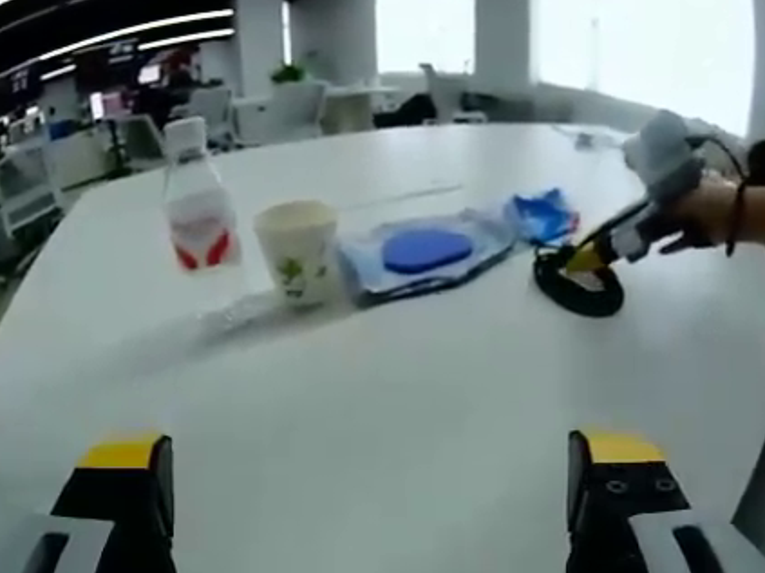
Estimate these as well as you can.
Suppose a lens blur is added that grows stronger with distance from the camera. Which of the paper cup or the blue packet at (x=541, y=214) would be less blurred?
The paper cup.
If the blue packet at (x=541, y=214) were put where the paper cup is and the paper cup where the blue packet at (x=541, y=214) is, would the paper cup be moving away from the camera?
Yes.
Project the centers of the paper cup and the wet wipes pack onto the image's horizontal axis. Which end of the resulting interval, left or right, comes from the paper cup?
Left.
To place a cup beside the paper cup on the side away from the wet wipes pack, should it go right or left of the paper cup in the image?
Left.
